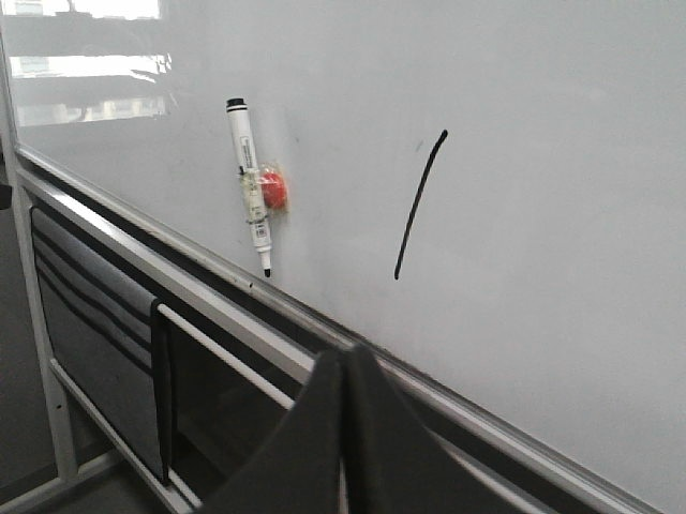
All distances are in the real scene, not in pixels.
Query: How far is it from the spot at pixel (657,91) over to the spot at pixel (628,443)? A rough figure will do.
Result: 168 millimeters
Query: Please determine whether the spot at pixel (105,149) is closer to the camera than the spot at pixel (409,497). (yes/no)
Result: no
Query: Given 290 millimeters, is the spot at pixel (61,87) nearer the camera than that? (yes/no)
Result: no
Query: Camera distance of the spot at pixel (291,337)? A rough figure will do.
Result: 444 millimeters
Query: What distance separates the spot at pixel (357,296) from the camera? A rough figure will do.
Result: 371 millimeters
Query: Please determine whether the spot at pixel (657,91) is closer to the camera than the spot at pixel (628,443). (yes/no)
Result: yes
